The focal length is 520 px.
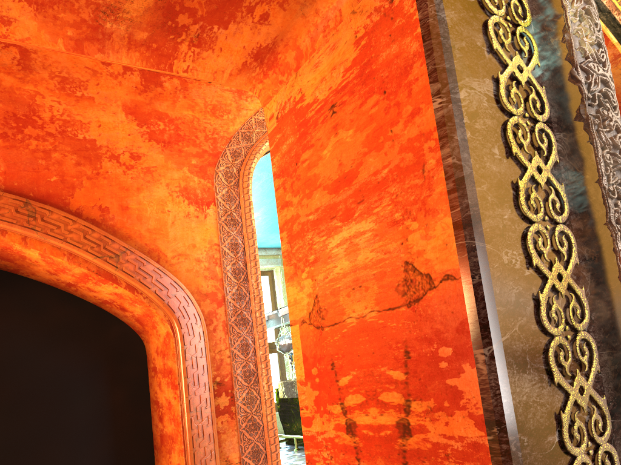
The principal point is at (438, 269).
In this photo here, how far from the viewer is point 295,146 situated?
6.89 feet

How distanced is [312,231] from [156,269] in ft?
7.76

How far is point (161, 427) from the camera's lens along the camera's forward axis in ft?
13.4

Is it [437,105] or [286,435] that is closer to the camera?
[437,105]

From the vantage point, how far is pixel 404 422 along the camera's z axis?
63.0 inches

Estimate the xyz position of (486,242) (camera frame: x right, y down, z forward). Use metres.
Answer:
(0.14, -0.07, 1.41)

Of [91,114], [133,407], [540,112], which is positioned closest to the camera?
[540,112]

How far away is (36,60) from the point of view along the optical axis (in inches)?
141

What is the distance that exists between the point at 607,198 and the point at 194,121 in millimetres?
3730

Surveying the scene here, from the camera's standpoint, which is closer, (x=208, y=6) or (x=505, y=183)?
(x=505, y=183)

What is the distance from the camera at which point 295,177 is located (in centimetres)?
211

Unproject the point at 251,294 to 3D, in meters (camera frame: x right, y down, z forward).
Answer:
(-1.48, 0.20, 4.19)

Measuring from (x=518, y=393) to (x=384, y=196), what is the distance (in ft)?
2.43

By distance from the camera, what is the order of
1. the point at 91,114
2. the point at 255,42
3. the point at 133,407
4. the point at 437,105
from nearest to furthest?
the point at 437,105 → the point at 255,42 → the point at 91,114 → the point at 133,407

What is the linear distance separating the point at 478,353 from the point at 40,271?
384cm

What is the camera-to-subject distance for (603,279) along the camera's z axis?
1752 millimetres

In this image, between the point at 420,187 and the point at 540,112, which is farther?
the point at 540,112

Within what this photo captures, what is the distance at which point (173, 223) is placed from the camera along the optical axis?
396cm

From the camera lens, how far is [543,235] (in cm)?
159

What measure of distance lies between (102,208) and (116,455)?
77.1 inches

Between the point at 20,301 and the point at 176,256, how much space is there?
121cm

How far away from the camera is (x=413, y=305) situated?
155cm

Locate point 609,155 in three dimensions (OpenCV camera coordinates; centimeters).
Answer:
(59, -39, 176)
